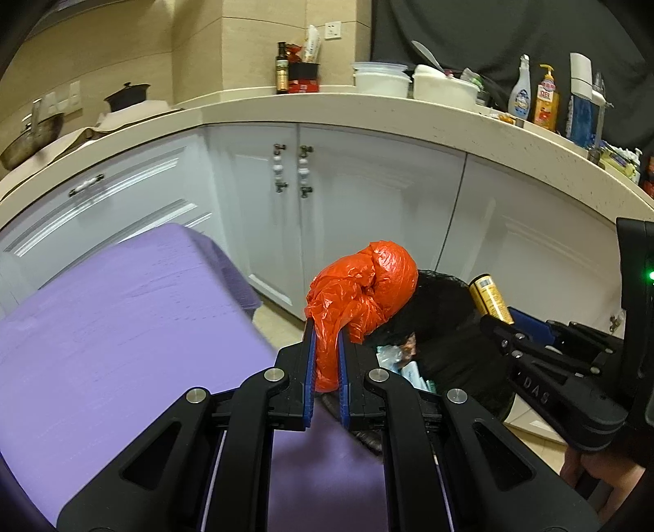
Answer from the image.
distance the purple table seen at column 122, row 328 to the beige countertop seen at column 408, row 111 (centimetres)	45.6
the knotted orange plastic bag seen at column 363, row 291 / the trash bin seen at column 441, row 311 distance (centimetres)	30.9
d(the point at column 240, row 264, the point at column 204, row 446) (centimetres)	96.9
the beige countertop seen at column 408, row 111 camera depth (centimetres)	31.2
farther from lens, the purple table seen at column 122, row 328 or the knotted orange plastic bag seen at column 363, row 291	purple table
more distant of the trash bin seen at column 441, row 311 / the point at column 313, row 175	point at column 313, row 175
